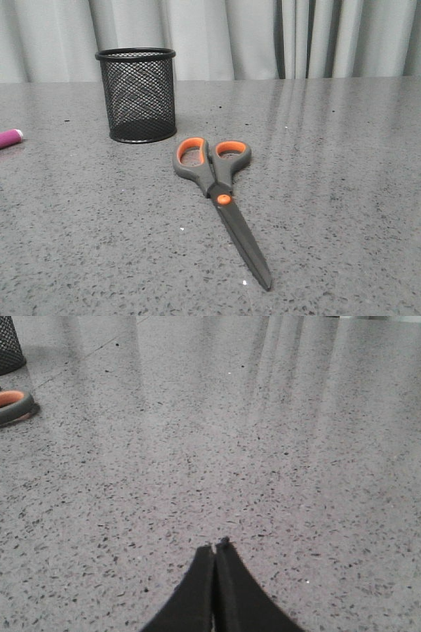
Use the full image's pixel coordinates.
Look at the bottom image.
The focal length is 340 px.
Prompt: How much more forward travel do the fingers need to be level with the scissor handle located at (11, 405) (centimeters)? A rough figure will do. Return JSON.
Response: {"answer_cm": 18}

